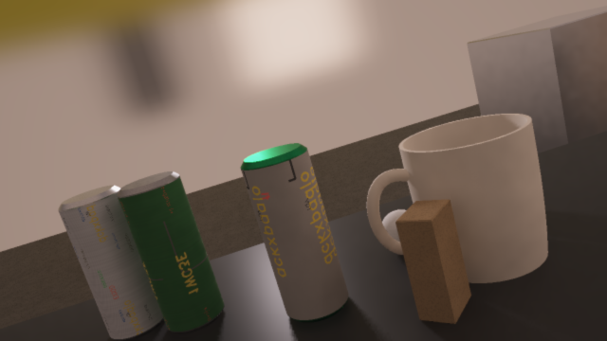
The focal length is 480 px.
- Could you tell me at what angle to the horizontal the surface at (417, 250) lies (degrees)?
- 90°
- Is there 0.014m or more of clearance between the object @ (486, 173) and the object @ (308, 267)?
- Yes
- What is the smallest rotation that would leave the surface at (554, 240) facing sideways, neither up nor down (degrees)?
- 90°
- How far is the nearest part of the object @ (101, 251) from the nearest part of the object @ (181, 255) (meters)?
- 0.008m
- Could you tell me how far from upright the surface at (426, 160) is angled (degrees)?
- 0°
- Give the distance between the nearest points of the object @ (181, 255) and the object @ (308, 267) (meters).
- 0.064m
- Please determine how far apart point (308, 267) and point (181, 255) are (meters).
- 0.111m
